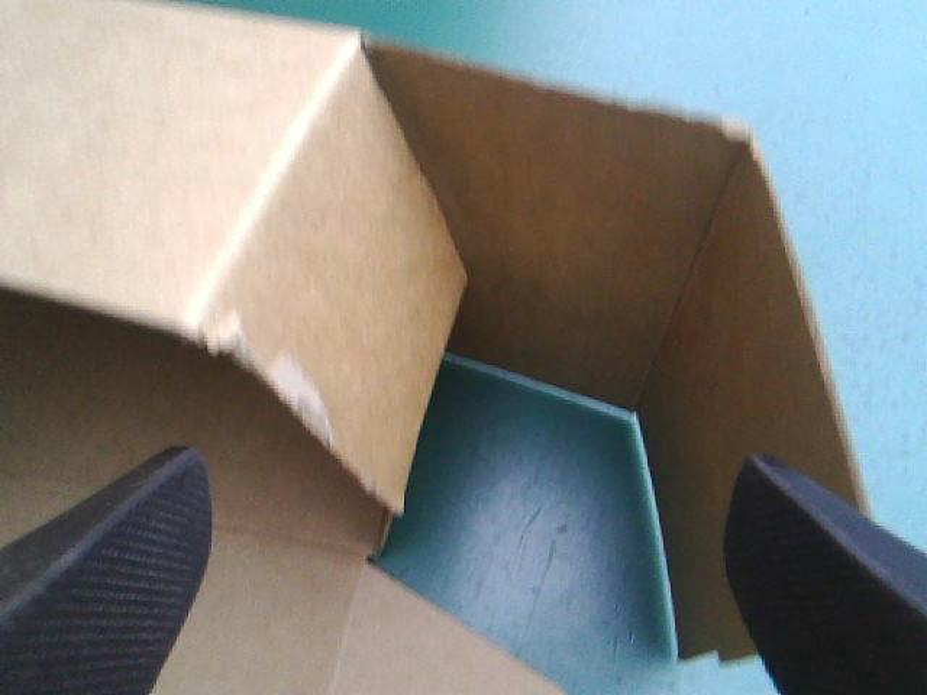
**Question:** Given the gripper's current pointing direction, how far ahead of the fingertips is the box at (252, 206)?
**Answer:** 2.1 in

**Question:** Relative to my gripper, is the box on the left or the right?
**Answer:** left

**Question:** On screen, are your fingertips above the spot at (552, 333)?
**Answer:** no

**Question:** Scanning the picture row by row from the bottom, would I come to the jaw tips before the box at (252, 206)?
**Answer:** yes

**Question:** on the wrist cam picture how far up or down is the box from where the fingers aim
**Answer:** 1.6 in up

